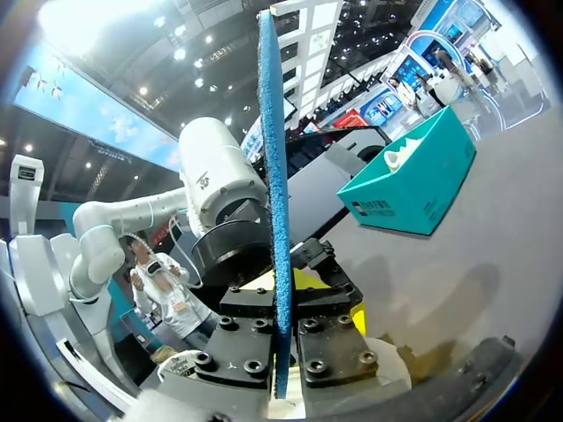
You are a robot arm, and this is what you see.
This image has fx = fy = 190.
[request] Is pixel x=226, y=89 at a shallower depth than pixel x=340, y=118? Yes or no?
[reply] yes
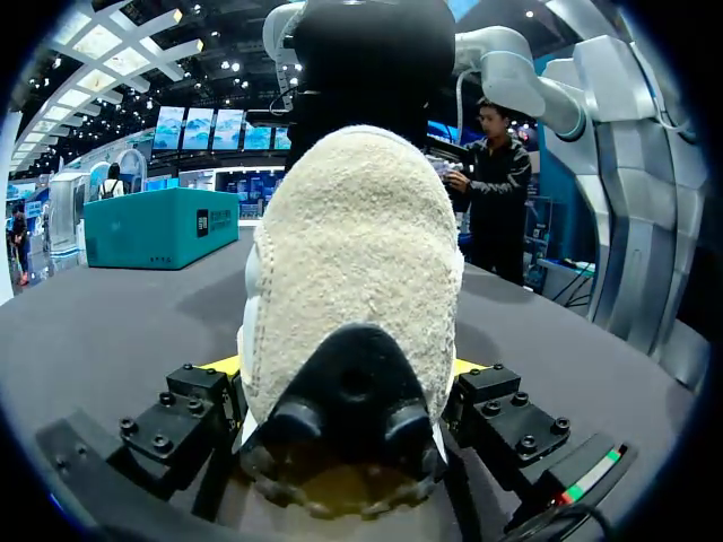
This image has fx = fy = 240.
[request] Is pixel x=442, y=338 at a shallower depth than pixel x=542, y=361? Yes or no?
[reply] yes
